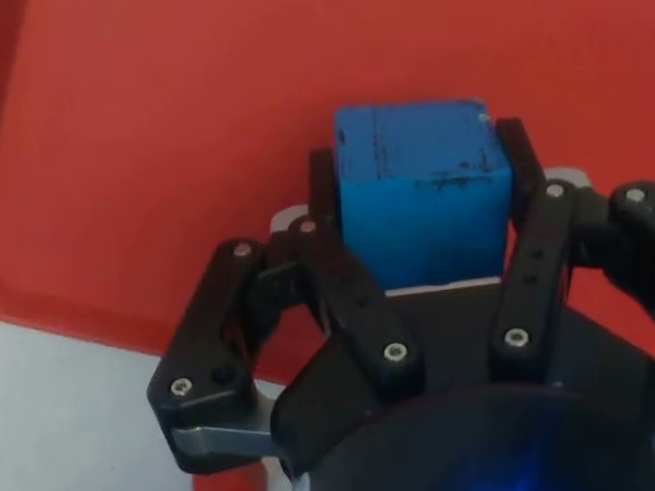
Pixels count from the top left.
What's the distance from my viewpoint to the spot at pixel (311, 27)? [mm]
About 294mm.
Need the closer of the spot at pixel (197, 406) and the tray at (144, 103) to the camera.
That's the spot at pixel (197, 406).
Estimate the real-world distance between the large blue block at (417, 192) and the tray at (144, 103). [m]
Straight line: 0.139m.
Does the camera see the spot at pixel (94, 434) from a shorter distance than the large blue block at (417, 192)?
No.
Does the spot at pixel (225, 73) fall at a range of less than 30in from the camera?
Yes.
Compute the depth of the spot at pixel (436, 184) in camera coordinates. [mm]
Close to 201mm.
